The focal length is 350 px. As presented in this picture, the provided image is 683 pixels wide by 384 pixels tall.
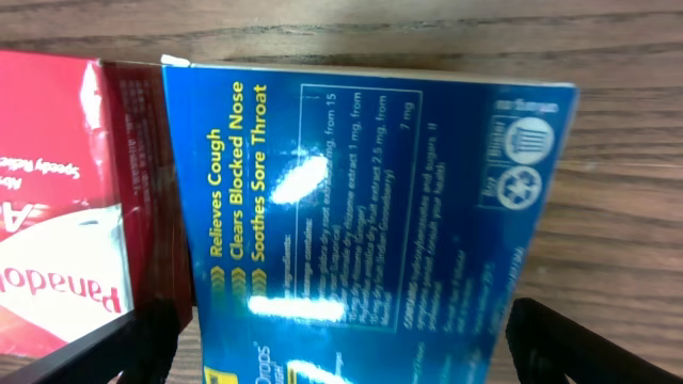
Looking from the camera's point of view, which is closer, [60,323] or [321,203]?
[321,203]

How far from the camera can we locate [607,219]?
0.335 feet

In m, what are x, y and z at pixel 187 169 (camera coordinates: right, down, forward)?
(-0.031, -0.004, 0.072)

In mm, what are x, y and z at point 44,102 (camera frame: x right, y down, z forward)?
(-66, -20, 77)

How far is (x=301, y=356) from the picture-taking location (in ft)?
0.281

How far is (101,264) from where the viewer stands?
88 mm

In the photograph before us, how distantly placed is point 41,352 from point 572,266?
6.44 inches

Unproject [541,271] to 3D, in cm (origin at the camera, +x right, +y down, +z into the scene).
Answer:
(6.5, 2.6, 11.0)

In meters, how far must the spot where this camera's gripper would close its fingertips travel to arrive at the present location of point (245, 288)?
0.028

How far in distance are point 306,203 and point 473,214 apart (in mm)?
34

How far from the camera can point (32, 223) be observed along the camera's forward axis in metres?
0.087

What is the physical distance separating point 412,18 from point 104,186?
0.087m

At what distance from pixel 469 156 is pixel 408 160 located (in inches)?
0.45

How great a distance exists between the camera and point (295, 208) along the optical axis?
73 mm

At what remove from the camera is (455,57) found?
92 millimetres

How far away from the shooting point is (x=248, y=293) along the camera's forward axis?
0.265ft

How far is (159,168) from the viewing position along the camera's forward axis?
9.4cm

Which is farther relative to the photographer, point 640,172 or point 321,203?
point 640,172

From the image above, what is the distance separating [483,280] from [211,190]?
0.061m

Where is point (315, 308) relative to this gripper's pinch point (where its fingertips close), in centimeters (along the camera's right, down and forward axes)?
(-0.5, -0.7, -1.4)

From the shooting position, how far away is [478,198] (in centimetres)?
6.9

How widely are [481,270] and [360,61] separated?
0.062m

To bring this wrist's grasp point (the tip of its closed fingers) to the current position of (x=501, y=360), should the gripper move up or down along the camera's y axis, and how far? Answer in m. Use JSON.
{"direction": "down", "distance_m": 0.026}

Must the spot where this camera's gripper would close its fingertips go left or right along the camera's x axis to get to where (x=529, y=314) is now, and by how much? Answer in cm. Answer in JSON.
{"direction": "right", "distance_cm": 4.7}

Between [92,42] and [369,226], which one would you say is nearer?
[369,226]
